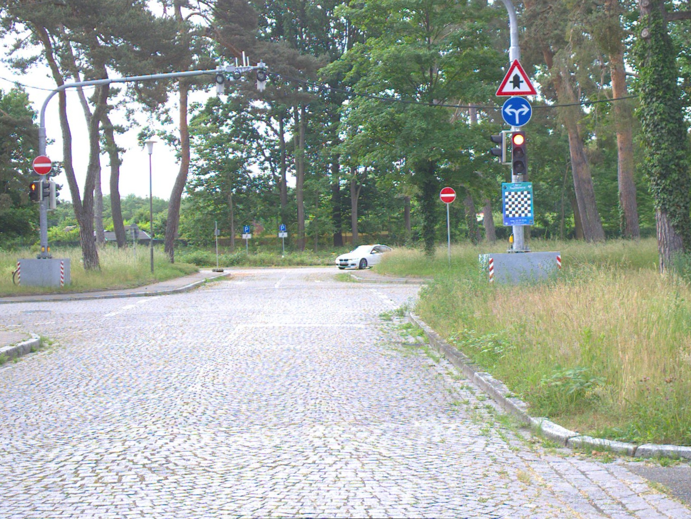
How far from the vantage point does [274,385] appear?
15.4 meters

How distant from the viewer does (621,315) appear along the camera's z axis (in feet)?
48.3

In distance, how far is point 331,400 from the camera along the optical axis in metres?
14.1

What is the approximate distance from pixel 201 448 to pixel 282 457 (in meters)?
0.77

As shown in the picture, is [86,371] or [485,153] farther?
[485,153]

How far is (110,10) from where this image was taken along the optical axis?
50.4 m

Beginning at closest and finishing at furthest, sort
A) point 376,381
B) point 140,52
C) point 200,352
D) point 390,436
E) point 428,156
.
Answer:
point 390,436 < point 376,381 < point 200,352 < point 140,52 < point 428,156

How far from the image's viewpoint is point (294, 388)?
1507 cm

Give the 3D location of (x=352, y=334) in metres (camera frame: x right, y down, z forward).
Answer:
(0.11, 1.19, 23.59)

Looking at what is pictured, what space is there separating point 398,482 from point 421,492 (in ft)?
1.27

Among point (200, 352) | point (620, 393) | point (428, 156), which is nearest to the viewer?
point (620, 393)

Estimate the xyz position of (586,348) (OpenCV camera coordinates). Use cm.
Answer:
(213, 78, 1310)

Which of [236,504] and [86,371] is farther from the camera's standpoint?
[86,371]

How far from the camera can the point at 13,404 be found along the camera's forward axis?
573 inches

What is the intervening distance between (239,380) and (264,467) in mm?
6204

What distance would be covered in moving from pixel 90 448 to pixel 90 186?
43044mm

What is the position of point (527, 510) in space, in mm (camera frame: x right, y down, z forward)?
(1025, 1396, 8313)

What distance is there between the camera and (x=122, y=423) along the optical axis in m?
12.4

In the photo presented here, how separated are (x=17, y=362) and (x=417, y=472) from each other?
11.6 metres

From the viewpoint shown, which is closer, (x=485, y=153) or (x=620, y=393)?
(x=620, y=393)

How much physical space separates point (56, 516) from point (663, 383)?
525 centimetres

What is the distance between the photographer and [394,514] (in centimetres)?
812

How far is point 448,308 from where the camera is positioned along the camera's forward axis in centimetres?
2493
